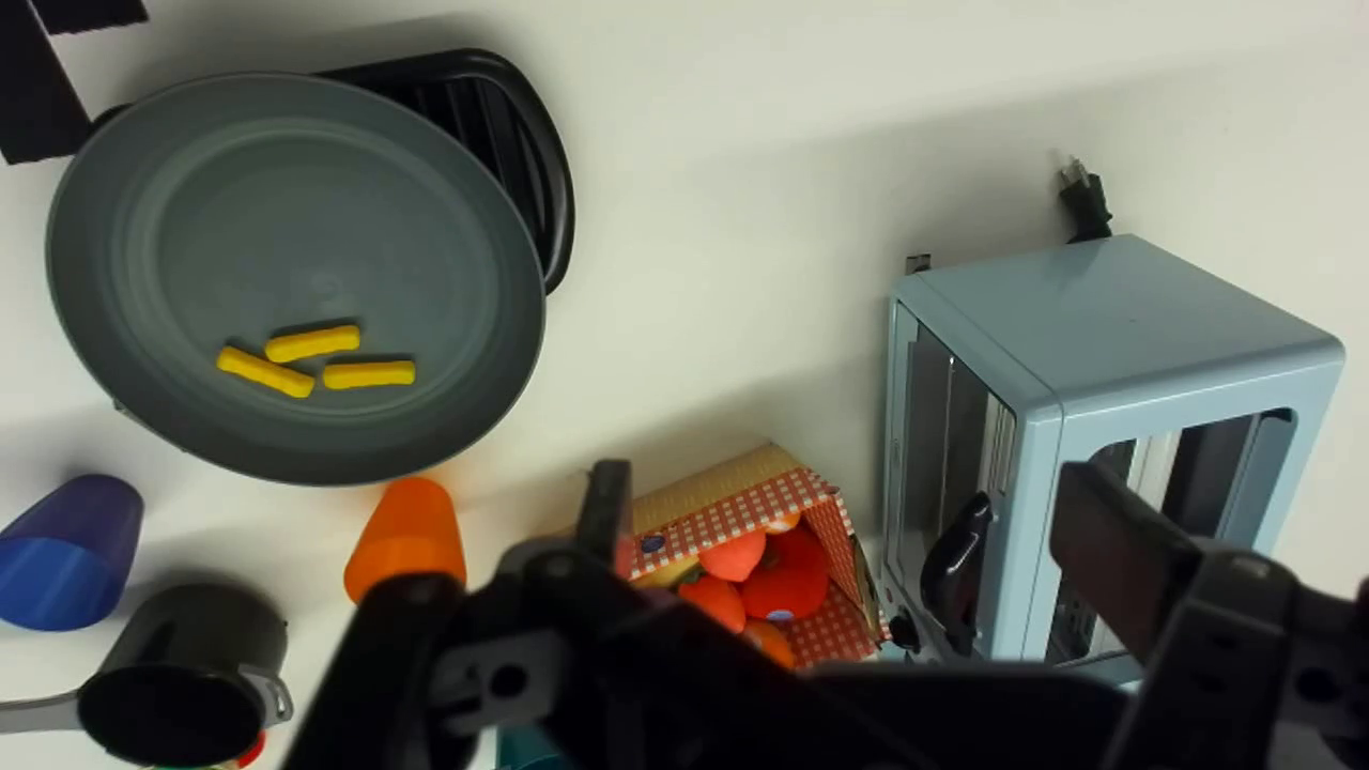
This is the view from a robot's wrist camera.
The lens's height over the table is 0.49 m.
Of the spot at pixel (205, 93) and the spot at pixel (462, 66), the spot at pixel (462, 66) is lower.
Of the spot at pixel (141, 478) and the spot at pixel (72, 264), the spot at pixel (141, 478) is lower.
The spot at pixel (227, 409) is 0.04 m above the table.
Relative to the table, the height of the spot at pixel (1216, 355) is 0.19 m.
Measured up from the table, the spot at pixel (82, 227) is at 0.06 m.
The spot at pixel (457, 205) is 0.04 m above the table.
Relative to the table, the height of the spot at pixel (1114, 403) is 0.20 m.
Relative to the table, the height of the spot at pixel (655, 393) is 0.00 m.
